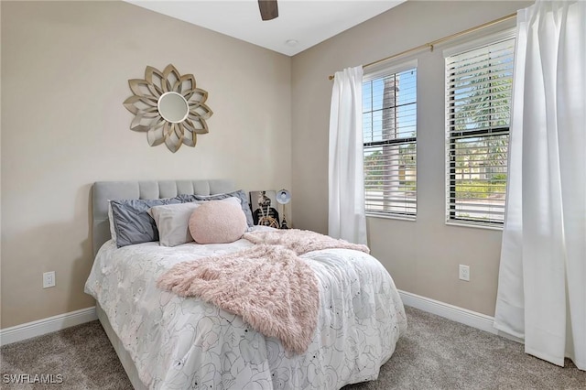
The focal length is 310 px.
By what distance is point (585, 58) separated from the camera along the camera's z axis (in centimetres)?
185

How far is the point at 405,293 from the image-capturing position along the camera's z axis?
114 inches

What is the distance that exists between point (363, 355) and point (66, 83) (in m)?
2.92

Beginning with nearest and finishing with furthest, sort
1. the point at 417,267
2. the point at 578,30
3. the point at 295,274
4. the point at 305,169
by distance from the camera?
the point at 295,274 < the point at 578,30 < the point at 417,267 < the point at 305,169

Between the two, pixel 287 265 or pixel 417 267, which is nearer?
pixel 287 265

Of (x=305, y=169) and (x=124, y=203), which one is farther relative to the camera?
(x=305, y=169)

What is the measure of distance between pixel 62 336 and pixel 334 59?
3.57 meters

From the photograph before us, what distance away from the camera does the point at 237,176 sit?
11.7ft

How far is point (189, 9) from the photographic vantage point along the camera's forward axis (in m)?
2.88

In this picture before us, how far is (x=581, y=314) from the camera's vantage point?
187cm

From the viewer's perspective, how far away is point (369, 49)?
10.2 ft

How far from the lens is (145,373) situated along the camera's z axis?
1376 millimetres

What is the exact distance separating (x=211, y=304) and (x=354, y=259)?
93 cm

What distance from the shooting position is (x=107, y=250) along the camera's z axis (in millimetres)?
2348

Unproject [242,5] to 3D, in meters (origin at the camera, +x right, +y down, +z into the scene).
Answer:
(-0.46, -1.71, 2.81)

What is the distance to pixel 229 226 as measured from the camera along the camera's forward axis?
2465 mm

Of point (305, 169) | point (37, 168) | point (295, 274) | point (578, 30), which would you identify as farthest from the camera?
point (305, 169)

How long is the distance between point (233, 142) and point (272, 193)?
748 millimetres

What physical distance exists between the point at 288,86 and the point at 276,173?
3.77 ft

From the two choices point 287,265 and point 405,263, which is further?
point 405,263

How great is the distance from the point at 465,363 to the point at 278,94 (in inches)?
130

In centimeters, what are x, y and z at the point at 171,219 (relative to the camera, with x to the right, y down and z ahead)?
(-93, 19, 239)

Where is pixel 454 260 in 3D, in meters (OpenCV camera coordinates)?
(1.33, 0.54, 2.56)
